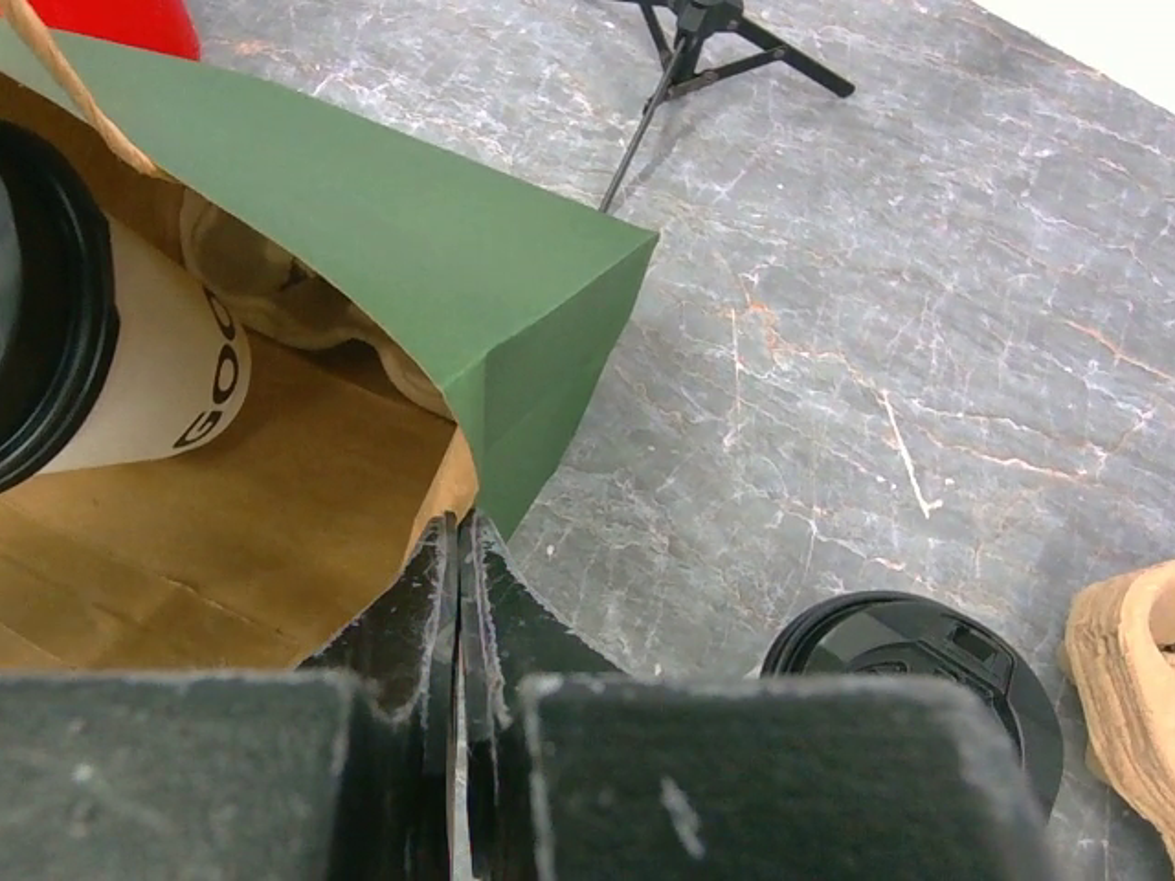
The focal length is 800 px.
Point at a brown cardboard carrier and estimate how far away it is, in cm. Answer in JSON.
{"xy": [1164, 716], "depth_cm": 28.3}
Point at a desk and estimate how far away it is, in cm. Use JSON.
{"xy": [887, 276], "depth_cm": 44.1}
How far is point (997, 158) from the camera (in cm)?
47.4
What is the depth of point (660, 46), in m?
0.49
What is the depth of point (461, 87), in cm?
49.7
